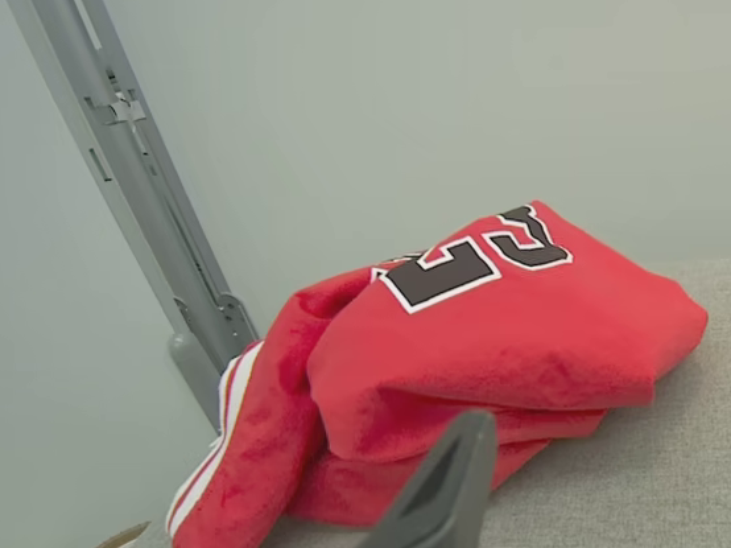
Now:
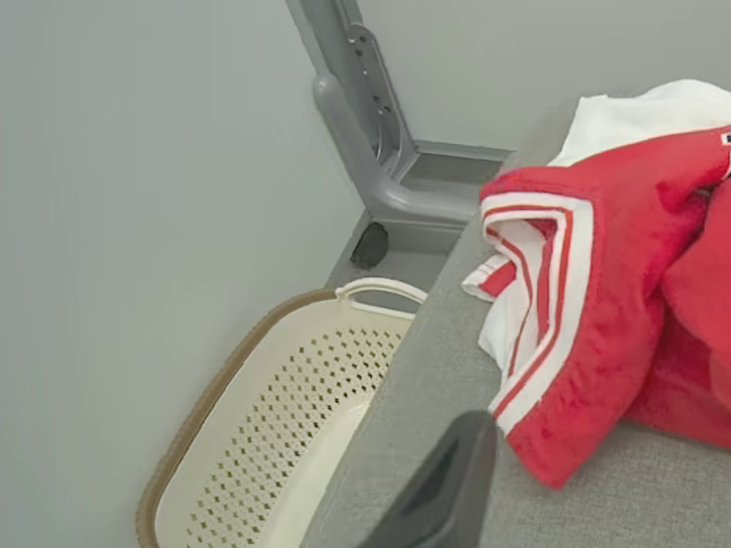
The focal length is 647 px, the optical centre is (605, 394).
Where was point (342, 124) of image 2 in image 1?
[202, 373]
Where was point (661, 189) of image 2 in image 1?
[303, 297]
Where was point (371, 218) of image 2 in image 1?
hidden
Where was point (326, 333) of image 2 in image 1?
out of view
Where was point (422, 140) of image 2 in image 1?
hidden
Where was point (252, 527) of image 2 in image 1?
out of view
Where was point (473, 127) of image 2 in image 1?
hidden
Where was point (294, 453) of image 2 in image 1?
out of view
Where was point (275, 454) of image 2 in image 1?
out of view
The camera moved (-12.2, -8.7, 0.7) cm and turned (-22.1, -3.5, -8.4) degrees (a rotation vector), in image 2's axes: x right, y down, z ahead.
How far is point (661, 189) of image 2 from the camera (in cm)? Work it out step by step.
Same point in image 1: (303, 297)
Lens distortion: small
Without the rotation = (303, 297) rotated by (22.1, 3.5, 8.4) degrees = (345, -31)
Parallax in x = 345 − 661 = -316 px
Pixels from centre = 345 − 605 = -260 px
Depth = (focal length × move right − pixels from centre × move ahead) / parallax = (647 × (-12.2) − (-260) × 0.7) / (-316) = (-7893.4 − (-182)) / (-316) = -7711.4 / (-316) = 24.4 cm
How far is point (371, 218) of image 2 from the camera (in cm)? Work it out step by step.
Same point in image 1: hidden, so can't triangulate
Depth by eye ≈ 85.3 cm
